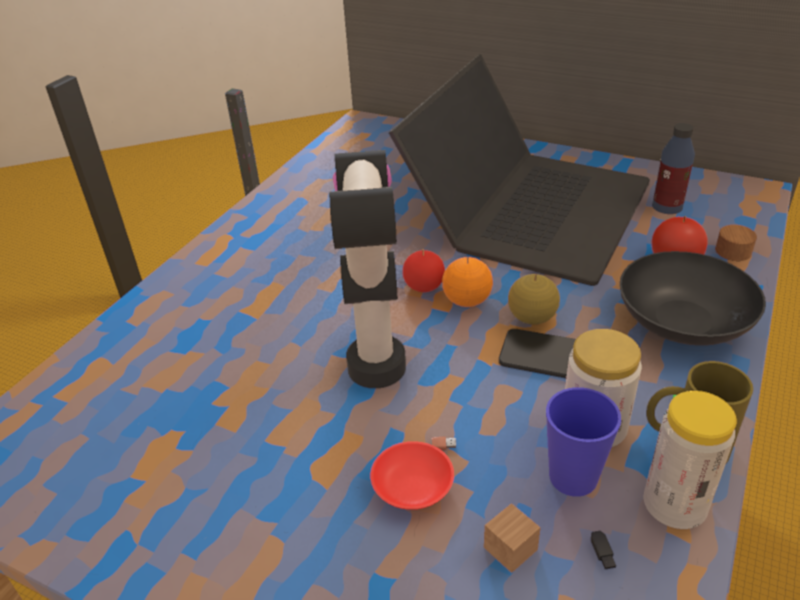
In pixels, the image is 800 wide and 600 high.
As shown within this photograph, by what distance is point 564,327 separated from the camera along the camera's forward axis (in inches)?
41.94

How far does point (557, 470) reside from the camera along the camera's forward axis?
0.82 m

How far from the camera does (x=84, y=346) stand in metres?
1.08

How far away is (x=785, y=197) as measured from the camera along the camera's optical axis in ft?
4.30

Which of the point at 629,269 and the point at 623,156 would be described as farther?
the point at 623,156

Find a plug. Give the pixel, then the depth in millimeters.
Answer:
[603,549], 773 millimeters

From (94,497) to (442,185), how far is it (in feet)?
2.27

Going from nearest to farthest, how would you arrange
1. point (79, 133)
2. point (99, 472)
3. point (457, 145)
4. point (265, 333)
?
point (99, 472) < point (265, 333) < point (457, 145) < point (79, 133)

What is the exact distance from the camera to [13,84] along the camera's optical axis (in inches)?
130.60

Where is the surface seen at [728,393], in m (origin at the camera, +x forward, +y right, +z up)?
(0.856, 0.379, -0.108)

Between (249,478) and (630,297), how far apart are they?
0.59m

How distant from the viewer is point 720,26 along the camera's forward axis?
1.27 m

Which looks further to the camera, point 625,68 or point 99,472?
point 625,68

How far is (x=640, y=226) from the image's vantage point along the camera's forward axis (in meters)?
1.26

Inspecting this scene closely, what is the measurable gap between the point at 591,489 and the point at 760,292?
0.41 meters

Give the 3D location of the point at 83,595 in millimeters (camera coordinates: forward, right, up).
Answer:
(769, -328, -306)

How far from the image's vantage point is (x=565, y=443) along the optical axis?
2.551ft

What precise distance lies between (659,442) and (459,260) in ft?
1.40
